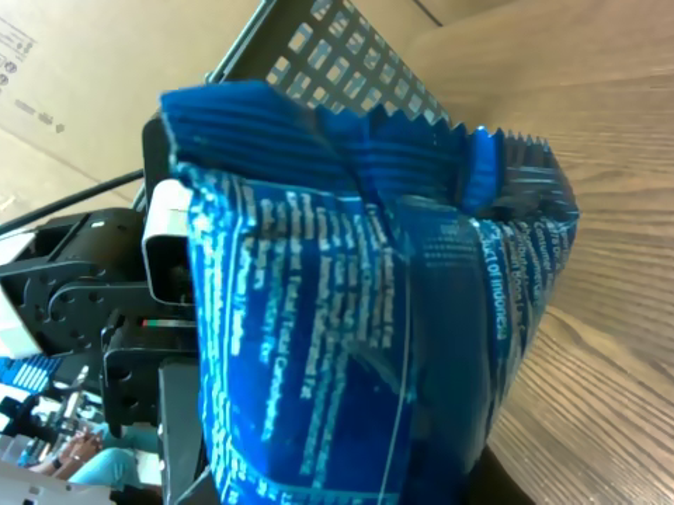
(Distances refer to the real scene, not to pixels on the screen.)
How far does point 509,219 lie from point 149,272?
0.114 metres

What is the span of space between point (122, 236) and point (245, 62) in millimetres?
223

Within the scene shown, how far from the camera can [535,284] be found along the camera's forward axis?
0.073 metres

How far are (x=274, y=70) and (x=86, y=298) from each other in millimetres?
285

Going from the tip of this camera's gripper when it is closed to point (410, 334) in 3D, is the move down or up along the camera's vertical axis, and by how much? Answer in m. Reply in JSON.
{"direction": "up", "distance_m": 0.023}

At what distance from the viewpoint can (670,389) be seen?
0.244 meters

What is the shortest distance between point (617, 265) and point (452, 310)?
0.992 ft

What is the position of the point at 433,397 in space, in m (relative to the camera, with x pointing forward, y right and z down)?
(0.062, 0.013, 0.020)

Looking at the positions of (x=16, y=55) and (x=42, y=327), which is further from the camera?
(x=16, y=55)

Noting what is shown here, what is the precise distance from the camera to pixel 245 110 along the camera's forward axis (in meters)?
0.062

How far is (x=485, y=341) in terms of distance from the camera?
0.066 metres

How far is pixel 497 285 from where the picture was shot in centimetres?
6.8

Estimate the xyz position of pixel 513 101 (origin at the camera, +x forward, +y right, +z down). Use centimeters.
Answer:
(51.7, 20.4, -17.5)

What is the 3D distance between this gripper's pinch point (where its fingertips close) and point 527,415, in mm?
259

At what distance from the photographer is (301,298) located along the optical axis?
0.056 metres

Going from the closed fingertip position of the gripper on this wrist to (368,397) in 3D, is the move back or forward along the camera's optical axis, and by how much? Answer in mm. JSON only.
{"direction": "back", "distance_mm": 36}

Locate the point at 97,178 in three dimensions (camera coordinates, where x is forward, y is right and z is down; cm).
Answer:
(85.4, -44.1, -13.6)

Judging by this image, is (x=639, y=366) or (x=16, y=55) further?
(x=16, y=55)

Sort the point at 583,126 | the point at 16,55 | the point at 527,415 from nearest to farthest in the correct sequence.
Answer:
1. the point at 527,415
2. the point at 583,126
3. the point at 16,55

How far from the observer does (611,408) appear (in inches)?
10.39

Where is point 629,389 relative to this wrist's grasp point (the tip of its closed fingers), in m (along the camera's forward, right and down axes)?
(0.166, 0.170, 0.047)

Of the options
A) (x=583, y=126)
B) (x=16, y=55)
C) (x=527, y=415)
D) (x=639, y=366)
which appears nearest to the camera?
(x=639, y=366)

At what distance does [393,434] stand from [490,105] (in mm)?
560

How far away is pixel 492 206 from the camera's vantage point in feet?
0.236

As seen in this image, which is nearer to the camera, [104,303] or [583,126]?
[104,303]

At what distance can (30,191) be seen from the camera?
833mm
